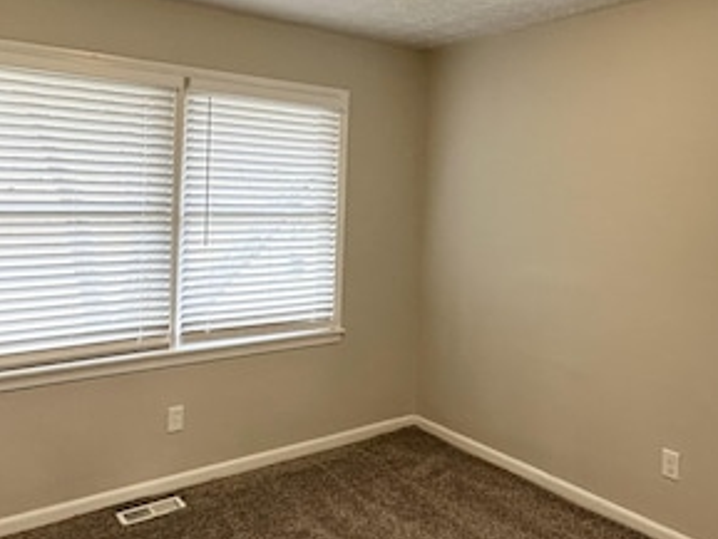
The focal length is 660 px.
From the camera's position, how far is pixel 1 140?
2.85 meters

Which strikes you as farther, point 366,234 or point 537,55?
point 366,234

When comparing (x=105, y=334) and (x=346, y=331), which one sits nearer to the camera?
(x=105, y=334)

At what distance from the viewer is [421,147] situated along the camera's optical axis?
423 cm

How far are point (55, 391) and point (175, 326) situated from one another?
0.60 metres

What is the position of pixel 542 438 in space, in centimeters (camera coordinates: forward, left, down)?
(359, -100, 88)

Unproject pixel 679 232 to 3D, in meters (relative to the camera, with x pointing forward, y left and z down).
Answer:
(2.86, -1.44, -0.18)

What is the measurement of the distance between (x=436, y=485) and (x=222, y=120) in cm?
222

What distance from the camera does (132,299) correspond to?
3.32 m

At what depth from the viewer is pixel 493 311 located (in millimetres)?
3835

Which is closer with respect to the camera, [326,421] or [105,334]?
[105,334]

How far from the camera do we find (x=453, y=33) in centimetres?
371

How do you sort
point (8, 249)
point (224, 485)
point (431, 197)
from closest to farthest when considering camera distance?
point (8, 249), point (224, 485), point (431, 197)

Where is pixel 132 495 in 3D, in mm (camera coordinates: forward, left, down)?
(3402, 1082, 1071)

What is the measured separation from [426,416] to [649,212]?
2.06 meters

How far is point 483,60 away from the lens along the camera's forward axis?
377 cm

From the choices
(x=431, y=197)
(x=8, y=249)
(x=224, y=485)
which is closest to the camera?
(x=8, y=249)

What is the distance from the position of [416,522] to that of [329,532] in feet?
1.34

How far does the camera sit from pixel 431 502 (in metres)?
3.39

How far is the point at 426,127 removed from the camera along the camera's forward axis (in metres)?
4.21

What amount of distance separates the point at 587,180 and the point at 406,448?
1.91 metres

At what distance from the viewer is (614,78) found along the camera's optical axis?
3.06 meters

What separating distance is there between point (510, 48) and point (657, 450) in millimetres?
2210
